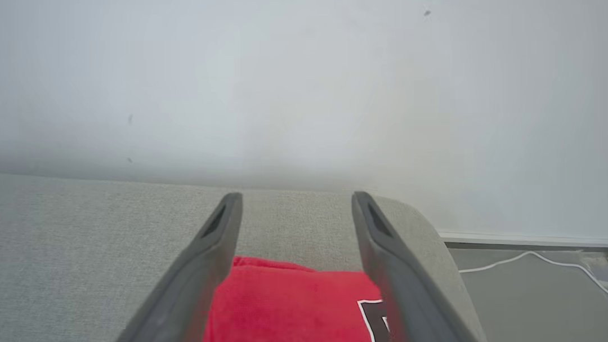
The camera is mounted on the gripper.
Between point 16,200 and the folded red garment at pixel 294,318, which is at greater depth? Point 16,200
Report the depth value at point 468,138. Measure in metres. 0.410 m
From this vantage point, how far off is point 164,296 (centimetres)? 6.4 cm
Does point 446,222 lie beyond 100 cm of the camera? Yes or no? No
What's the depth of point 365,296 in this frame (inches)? 9.9 in
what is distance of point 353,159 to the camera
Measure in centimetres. 44.0 cm
